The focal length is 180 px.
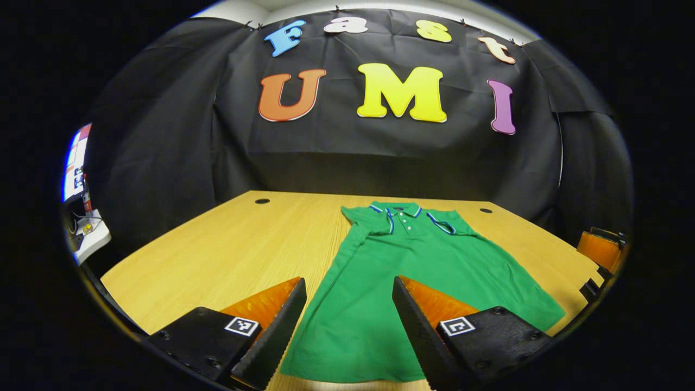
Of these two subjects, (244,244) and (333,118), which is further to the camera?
(333,118)

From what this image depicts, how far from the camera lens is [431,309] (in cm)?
7.1

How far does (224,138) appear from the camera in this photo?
0.62 meters

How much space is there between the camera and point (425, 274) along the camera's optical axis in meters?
0.24

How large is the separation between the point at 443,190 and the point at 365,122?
0.43m

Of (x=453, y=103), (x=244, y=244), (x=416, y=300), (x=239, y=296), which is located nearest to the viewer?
(x=416, y=300)

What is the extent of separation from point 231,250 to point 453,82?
1.00 m

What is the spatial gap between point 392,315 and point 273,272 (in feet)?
0.63

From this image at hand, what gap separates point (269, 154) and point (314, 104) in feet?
0.96

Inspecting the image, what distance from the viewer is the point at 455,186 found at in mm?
627

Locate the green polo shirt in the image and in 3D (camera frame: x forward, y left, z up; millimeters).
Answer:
(418, 277), at (239, -118, -146)

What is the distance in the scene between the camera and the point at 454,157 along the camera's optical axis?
59.0 centimetres

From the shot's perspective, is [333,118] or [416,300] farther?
[333,118]

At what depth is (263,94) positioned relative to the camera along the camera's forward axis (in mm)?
566

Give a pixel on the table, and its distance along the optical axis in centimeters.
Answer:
(228,255), 26.3 centimeters

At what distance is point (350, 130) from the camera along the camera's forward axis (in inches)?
23.44

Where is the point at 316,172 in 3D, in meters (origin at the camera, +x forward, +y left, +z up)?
(0.656, 0.111, 0.112)

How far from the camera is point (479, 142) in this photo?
54.5cm

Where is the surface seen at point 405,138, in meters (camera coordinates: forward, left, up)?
(0.588, -0.225, 0.251)
